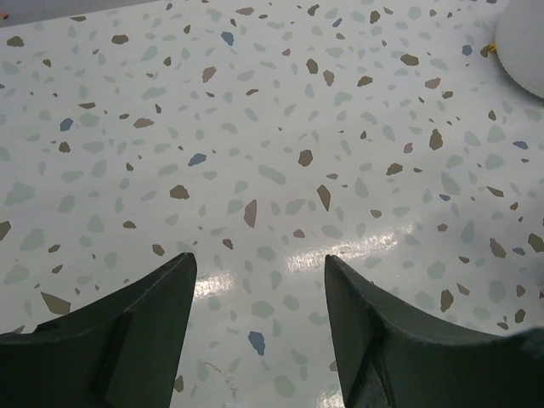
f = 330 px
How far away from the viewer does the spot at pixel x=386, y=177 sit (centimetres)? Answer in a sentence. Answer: From the lens, the spot at pixel x=386, y=177 is about 33.5 centimetres away.
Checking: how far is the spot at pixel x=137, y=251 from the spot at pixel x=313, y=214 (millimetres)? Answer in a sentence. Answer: A straight line from the spot at pixel x=137, y=251 to the spot at pixel x=313, y=214 would be 170 millimetres long.
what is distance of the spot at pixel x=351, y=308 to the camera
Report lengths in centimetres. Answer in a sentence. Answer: From the lens, the spot at pixel x=351, y=308 is about 9.7 centimetres away.
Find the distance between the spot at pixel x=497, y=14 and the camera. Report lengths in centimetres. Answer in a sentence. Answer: From the viewpoint of this photo, the spot at pixel x=497, y=14 is 39.7 centimetres away.
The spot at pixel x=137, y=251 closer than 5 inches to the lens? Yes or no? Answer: no
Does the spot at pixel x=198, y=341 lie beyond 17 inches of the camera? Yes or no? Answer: no
